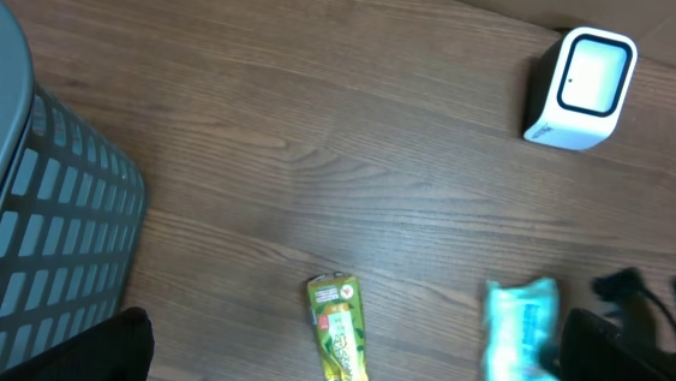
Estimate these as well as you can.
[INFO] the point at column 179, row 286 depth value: 45 cm
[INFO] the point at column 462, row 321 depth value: 46 cm
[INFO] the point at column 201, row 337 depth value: 44 cm
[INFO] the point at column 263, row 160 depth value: 48 cm
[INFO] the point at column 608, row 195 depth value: 49 cm
